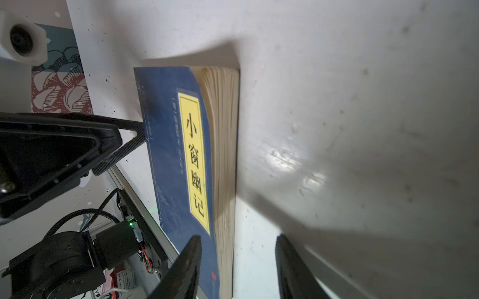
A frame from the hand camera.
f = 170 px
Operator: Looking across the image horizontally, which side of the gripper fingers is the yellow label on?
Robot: Left
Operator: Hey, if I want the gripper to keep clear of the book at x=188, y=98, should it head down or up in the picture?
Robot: Down
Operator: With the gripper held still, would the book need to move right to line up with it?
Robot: Yes
